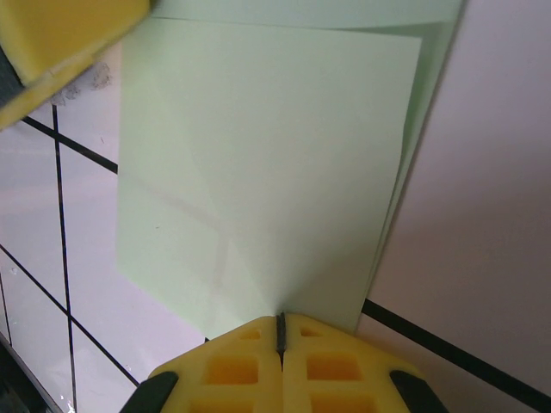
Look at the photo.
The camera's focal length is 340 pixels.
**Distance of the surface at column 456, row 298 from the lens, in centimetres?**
6.7 cm

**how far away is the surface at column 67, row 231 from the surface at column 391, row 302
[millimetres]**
153 mm

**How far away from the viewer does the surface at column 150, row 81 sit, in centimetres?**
10.3 cm

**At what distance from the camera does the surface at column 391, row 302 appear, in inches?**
3.0 in

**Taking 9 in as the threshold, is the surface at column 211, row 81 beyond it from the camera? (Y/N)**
N

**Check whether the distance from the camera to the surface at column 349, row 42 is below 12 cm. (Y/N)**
Y

